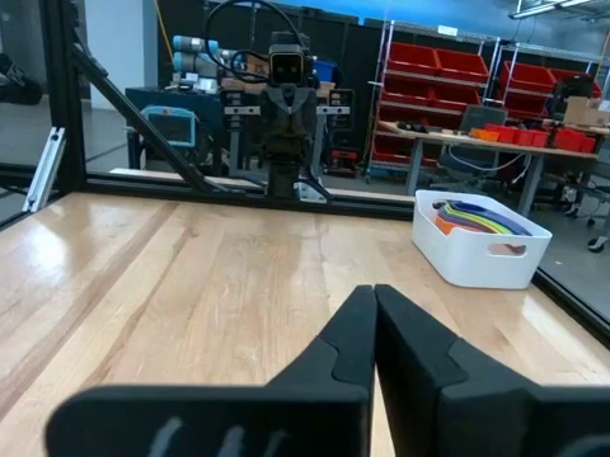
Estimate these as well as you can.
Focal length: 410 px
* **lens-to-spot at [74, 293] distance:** 0.42 m
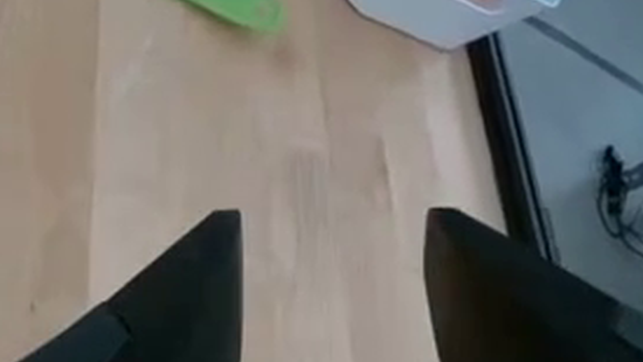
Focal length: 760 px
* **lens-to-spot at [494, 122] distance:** 0.53 m
